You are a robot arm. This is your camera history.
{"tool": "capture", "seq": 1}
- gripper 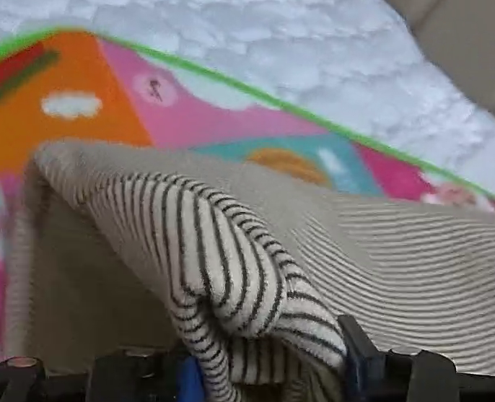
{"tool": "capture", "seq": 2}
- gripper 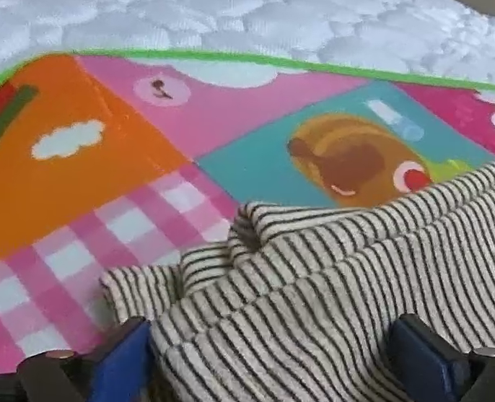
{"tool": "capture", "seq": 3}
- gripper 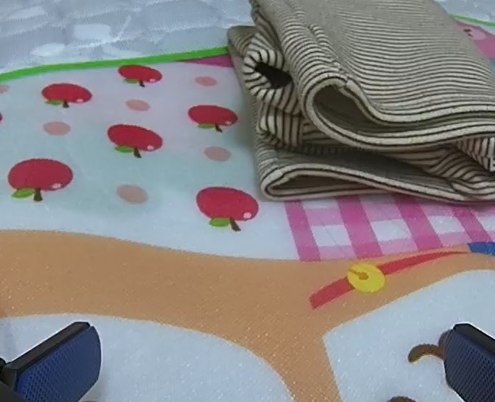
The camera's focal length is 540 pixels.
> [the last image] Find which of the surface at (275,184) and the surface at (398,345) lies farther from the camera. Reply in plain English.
The surface at (275,184) is further.
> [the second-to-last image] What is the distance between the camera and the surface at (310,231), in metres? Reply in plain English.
It's about 0.147 meters away.
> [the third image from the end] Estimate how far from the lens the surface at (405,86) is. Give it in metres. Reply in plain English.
Maybe 0.630 meters.
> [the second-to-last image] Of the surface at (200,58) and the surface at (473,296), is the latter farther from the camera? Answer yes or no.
No
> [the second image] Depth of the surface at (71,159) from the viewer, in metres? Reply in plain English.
0.236 meters, roughly.
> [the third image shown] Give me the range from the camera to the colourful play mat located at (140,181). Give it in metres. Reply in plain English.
The colourful play mat located at (140,181) sits about 0.255 meters away.
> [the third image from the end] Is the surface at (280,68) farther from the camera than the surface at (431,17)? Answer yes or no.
No
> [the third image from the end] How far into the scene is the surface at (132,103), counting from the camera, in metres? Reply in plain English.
Approximately 0.336 meters.
